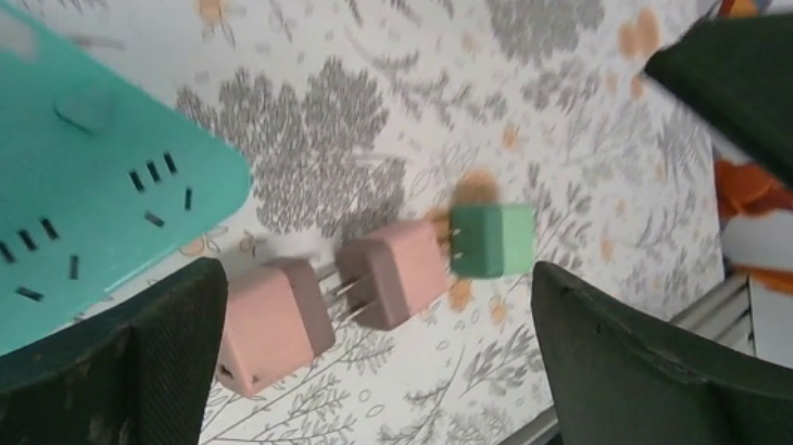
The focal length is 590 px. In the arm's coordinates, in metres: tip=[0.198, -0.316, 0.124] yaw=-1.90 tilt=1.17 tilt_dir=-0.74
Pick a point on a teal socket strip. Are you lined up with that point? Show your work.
Teal socket strip: at (35, 212)
Spot straight below the gripper: (185, 271)
Error right in the picture ~ -0.063 m
Error up in the picture ~ 0.017 m
Picture right, in the arm's axes = (cos(yaw), sin(yaw)) = (cos(-1.90), sin(-1.90)) = (-0.323, -0.946)
Picture up, in the arm's axes = (-sin(yaw), cos(yaw)) = (0.946, -0.323)
Move = error right * picture right + error up * picture up = -0.063 * (-0.323, -0.946) + 0.017 * (0.946, -0.323) = (0.036, 0.054) m
Goal = tip + move = (0.198, -0.316) + (0.036, 0.054) = (0.234, -0.262) m
Length of the move = sqrt(0.036**2 + 0.054**2) = 0.065 m
Lined up (within 0.02 m)? 0.065 >= 0.02, so no
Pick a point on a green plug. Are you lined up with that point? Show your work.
Green plug: at (494, 238)
Spot straight below the gripper: (185, 271)
Error right in the picture ~ 0.160 m
Error up in the picture ~ 0.019 m
Picture right, in the arm's axes = (cos(yaw), sin(yaw)) = (cos(-1.90), sin(-1.90)) = (-0.323, -0.946)
Picture up, in the arm's axes = (-sin(yaw), cos(yaw)) = (0.946, -0.323)
Move = error right * picture right + error up * picture up = 0.160 * (-0.323, -0.946) + 0.019 * (0.946, -0.323) = (-0.034, -0.157) m
Goal = tip + move = (0.198, -0.316) + (-0.034, -0.157) = (0.164, -0.473) m
Length of the move = sqrt((-0.034)**2 + (-0.157)**2) = 0.161 m
Lined up (within 0.02 m)? 0.161 >= 0.02, so no
